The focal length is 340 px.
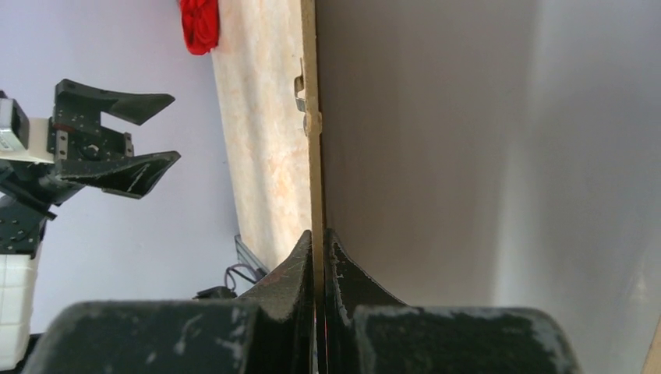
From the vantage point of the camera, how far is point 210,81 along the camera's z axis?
0.856 m

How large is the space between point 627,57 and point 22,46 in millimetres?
937

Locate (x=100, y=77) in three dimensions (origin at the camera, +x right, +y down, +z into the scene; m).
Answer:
(-0.511, -0.248, 0.738)

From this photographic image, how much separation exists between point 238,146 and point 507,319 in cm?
73.7

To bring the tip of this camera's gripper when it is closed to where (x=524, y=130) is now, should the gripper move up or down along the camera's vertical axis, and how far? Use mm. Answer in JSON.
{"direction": "up", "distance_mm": 54}

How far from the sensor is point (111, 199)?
2.585ft

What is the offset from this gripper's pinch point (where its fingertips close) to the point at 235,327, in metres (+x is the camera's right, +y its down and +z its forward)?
(-0.005, -0.007, -0.117)

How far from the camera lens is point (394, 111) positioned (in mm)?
283

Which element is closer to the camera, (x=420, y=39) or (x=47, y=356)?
(x=47, y=356)

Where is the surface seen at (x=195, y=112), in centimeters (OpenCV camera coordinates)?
(-34.3, -19.4, 85.0)

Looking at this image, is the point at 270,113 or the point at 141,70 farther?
the point at 141,70

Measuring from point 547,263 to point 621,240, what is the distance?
4.1cm

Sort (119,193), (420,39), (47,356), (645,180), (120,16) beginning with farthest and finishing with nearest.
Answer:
(120,16)
(119,193)
(420,39)
(645,180)
(47,356)

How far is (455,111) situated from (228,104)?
0.611 m

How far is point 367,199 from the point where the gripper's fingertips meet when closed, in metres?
0.196

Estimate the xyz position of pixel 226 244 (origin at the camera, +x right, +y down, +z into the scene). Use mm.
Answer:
(-295, 155, 951)

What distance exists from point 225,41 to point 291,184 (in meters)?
0.359

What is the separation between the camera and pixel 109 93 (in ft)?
1.403

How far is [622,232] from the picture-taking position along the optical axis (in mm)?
158

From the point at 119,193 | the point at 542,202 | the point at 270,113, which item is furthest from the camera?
the point at 270,113

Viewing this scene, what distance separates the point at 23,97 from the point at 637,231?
954 mm

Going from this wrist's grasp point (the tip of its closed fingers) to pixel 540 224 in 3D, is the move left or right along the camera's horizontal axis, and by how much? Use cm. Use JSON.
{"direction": "right", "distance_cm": 12.4}

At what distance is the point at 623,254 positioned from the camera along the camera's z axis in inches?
6.26

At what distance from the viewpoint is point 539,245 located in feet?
0.640

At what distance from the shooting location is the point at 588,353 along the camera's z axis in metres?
0.182

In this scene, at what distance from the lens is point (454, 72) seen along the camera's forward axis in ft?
0.731
